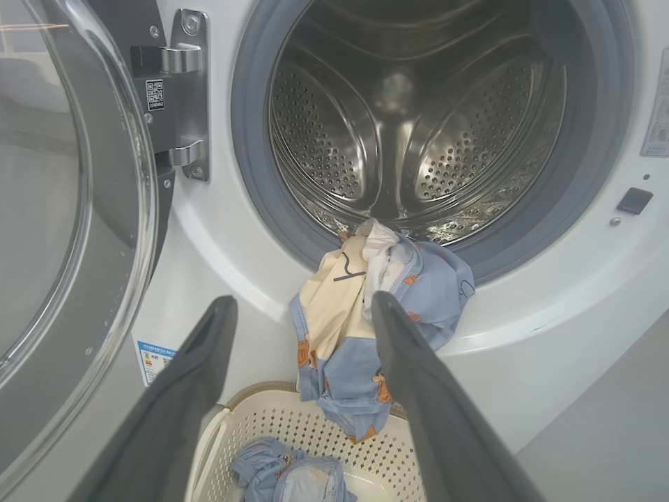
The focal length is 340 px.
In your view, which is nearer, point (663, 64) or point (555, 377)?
point (663, 64)

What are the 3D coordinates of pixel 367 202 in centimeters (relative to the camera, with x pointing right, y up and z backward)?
(6.2, 9.4, -67.5)

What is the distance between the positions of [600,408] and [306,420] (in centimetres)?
62.1

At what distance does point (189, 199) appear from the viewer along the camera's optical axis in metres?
0.338

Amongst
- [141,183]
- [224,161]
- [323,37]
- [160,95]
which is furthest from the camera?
[323,37]

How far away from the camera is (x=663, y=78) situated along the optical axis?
0.819ft

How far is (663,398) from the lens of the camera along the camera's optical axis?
764 mm

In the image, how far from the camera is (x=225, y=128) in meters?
0.297

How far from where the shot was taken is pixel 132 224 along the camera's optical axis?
0.554ft

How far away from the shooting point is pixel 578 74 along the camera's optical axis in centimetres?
26.8

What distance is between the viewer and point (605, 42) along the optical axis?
239mm

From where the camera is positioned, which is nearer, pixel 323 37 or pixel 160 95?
pixel 160 95

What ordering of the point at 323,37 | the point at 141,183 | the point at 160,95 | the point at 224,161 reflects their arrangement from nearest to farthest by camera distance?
the point at 141,183 < the point at 160,95 < the point at 224,161 < the point at 323,37

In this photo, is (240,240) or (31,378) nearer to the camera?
(31,378)

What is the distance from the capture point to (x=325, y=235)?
40.2 cm

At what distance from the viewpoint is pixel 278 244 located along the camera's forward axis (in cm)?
36.5

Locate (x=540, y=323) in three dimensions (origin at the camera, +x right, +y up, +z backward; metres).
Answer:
(0.216, -0.077, -0.373)

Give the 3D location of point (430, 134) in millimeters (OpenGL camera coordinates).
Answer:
(165, 201, -599)

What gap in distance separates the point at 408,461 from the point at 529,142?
1.721ft

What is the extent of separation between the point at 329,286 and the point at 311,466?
28.6cm

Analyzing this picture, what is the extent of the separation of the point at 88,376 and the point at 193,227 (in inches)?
8.00

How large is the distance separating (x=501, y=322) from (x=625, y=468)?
49.3 cm

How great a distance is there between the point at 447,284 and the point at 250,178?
0.730 feet
